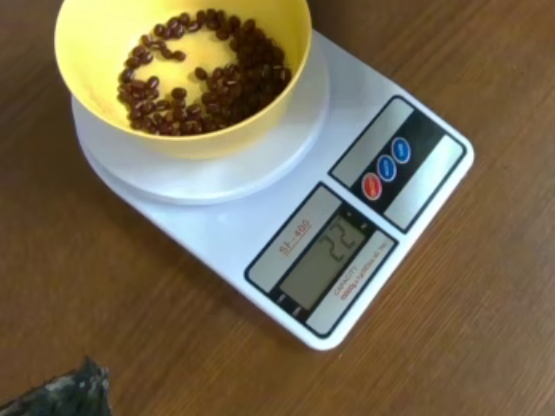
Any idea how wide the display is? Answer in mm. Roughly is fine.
21 millimetres.

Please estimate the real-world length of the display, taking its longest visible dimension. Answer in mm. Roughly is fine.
51 millimetres.

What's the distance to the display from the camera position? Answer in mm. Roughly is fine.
280 millimetres.

